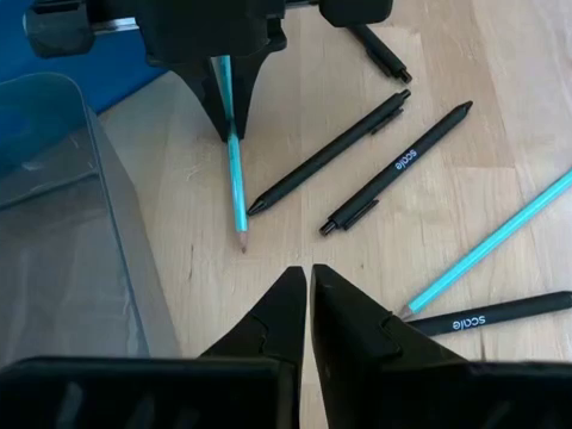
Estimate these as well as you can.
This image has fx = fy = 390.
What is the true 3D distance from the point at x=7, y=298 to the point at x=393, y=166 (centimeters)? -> Around 24.9 centimetres.
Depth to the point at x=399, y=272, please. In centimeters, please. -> Around 22.9 centimetres.
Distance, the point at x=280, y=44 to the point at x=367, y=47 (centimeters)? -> Around 11.4 centimetres.
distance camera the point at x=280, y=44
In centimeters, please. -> Around 21.3 centimetres.
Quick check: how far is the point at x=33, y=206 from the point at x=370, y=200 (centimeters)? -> Around 21.8 centimetres.
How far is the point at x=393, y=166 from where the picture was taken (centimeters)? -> Around 24.9 centimetres.
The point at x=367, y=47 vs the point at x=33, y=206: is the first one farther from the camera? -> Yes.
